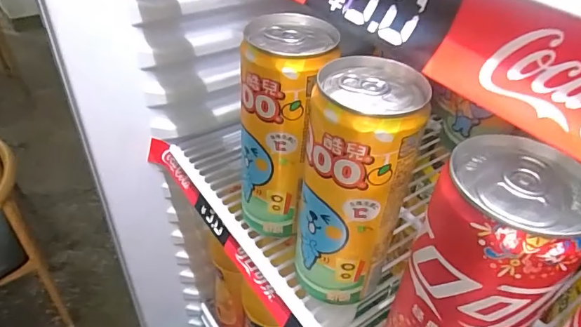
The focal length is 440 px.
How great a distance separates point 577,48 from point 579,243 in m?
0.086

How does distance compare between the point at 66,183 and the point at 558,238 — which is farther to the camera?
the point at 66,183

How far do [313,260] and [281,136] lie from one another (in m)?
0.076

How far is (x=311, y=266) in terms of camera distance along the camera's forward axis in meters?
0.265

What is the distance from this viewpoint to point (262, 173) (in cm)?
28.1

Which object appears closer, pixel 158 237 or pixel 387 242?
pixel 387 242

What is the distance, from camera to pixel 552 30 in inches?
3.39

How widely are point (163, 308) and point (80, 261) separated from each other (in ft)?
5.078

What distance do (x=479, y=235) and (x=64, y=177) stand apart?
93.84 inches

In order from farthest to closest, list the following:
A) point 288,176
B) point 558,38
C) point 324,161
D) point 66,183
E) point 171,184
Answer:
point 66,183 > point 171,184 > point 288,176 > point 324,161 > point 558,38

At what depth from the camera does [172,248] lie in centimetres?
48.6

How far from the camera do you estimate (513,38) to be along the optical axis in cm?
9.3

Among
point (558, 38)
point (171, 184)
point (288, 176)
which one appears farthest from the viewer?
point (171, 184)

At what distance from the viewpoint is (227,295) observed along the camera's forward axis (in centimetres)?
48.3

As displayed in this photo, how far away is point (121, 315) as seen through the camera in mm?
1658

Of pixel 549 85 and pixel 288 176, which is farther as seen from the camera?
pixel 288 176

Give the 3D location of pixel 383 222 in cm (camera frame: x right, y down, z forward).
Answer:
(4.9, 3.1, 23.2)

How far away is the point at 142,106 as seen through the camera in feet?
1.202

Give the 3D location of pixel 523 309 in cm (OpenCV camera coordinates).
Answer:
(8.6, 5.4, 16.3)

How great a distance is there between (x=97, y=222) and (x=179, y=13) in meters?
1.899

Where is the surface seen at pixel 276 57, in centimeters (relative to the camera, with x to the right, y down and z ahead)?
(-0.7, -5.4, 22.6)

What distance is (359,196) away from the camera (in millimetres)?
216

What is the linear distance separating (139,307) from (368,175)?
0.428m
